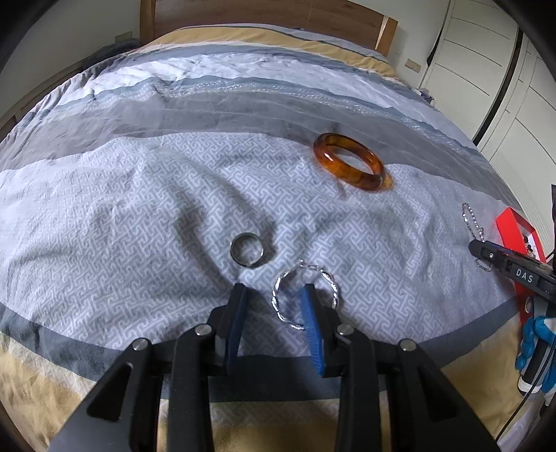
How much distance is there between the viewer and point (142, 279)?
9.6 cm

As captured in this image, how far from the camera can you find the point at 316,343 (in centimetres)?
7.6

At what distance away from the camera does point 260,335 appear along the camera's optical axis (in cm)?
9.2

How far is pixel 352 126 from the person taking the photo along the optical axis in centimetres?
24.2

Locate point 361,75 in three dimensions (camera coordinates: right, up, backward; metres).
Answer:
(0.323, 0.594, -0.589)

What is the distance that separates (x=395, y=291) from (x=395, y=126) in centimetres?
31.2

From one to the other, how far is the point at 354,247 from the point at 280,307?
2.52 inches

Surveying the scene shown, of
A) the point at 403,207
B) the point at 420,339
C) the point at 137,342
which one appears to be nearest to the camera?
the point at 137,342

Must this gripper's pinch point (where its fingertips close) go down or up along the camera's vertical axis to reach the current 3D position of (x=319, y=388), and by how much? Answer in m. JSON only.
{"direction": "down", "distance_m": 0.038}

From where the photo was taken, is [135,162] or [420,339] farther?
[135,162]

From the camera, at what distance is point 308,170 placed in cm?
16.5

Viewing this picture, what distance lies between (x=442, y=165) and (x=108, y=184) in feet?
1.366

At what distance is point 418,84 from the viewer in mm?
1263

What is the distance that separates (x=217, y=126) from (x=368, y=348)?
0.213 metres

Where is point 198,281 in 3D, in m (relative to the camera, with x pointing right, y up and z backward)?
(-0.040, -0.024, -0.103)

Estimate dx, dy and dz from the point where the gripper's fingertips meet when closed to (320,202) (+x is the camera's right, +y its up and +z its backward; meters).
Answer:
(0.032, 0.057, -0.018)

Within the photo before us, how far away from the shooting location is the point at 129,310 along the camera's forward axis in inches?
3.38

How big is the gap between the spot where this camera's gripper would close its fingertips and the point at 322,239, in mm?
43

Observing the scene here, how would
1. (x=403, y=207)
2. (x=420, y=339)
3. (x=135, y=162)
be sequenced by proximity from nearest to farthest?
(x=420, y=339) → (x=135, y=162) → (x=403, y=207)

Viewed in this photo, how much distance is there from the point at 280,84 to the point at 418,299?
384mm

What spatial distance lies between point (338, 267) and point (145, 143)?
19.3cm

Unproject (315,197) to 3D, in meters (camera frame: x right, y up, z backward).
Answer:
(0.029, 0.026, -0.151)

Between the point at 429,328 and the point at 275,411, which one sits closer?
the point at 275,411

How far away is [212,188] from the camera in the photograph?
0.138 m

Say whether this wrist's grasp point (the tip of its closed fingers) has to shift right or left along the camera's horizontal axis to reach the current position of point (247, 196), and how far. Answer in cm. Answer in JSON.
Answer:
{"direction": "left", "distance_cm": 1.9}

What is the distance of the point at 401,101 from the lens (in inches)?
18.70

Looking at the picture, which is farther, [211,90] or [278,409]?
[211,90]
